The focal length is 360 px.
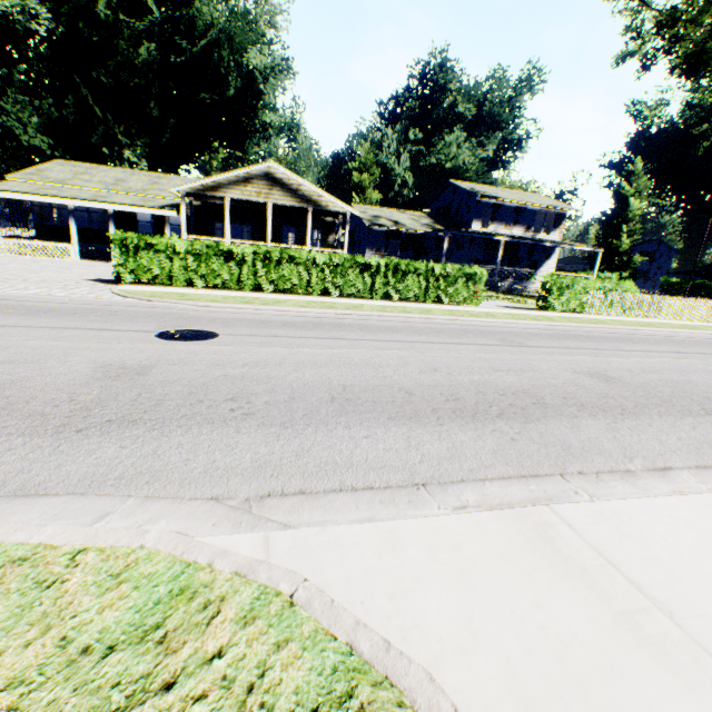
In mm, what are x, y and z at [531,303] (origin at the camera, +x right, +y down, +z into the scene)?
(10828, -3266, 22000)

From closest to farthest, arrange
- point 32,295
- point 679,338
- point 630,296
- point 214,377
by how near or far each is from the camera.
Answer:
point 214,377 → point 32,295 → point 679,338 → point 630,296

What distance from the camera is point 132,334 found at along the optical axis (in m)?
6.66

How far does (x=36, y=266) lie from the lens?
649 inches

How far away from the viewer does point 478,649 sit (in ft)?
5.50

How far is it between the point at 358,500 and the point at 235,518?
881mm

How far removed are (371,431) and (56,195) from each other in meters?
25.0

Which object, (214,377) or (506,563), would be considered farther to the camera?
(214,377)

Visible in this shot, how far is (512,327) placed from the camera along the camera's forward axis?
11.9 meters

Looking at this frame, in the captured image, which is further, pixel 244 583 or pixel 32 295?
pixel 32 295

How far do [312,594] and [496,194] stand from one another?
3874 centimetres

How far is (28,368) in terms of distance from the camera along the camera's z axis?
4578 millimetres

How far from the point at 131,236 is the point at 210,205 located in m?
14.2

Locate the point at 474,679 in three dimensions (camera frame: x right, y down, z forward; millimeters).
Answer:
(516, 1409, 1552)

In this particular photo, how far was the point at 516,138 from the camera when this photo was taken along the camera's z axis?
46.1 m

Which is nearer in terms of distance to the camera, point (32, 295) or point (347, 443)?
point (347, 443)

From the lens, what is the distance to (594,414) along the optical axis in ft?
15.8

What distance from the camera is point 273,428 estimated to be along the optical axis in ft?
11.9

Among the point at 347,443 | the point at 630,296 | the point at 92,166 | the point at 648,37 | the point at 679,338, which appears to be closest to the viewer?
the point at 347,443

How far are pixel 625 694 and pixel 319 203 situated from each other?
957 inches

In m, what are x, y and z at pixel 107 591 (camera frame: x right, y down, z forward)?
(-1.21, 1.15, 1.73)

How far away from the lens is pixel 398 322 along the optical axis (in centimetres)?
1088

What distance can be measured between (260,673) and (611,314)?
21478 millimetres
